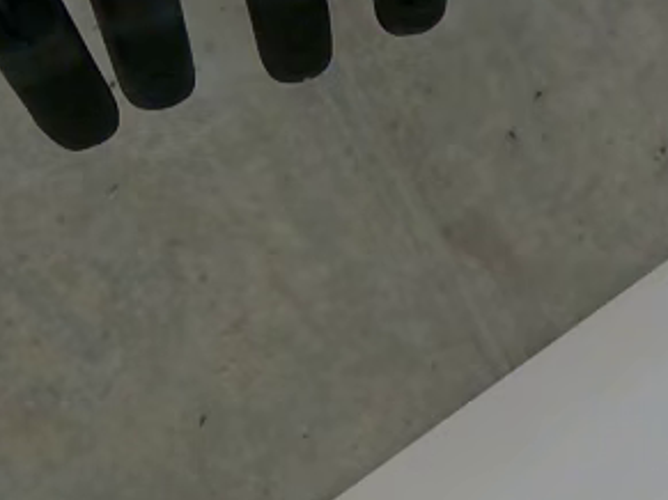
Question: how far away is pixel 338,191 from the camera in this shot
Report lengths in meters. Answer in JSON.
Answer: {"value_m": 0.659}

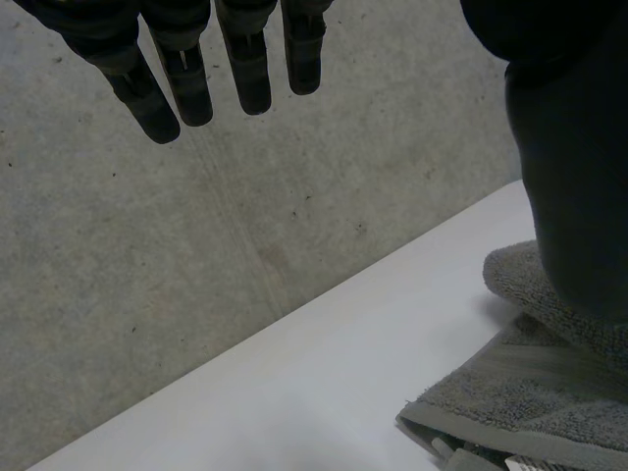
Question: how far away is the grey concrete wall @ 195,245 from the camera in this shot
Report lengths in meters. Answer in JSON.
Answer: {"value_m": 0.607}

